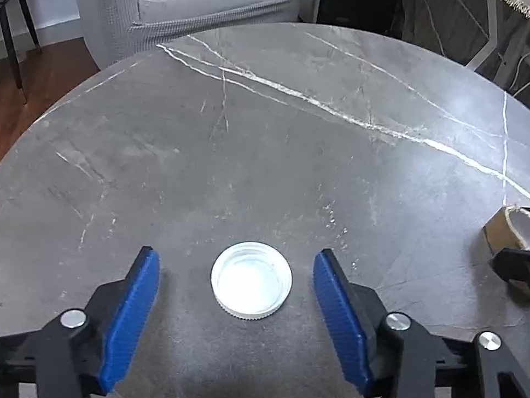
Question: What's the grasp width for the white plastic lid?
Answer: 3 centimeters.

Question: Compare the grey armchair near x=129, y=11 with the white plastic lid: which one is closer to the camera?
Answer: The white plastic lid.

